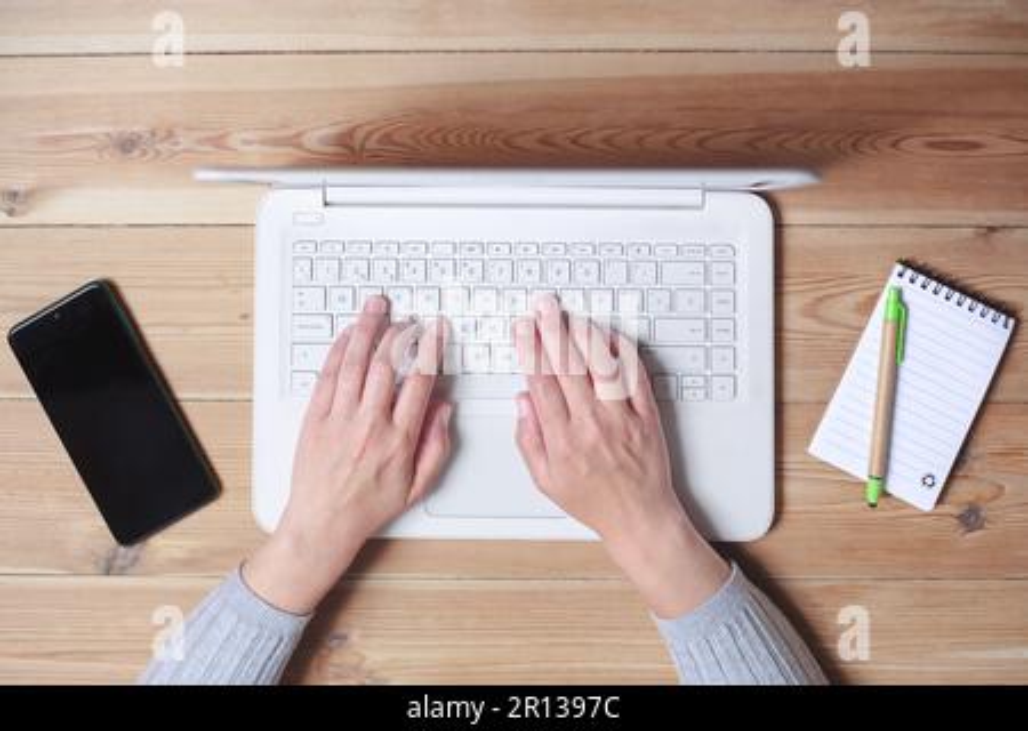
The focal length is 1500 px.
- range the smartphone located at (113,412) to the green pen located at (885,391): 50 cm
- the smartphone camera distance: 97 cm
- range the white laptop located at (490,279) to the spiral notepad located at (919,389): 29 cm
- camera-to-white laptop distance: 96 cm
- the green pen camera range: 97 cm
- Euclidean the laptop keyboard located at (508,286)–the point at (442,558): 18 cm
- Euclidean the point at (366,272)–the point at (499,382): 11 cm
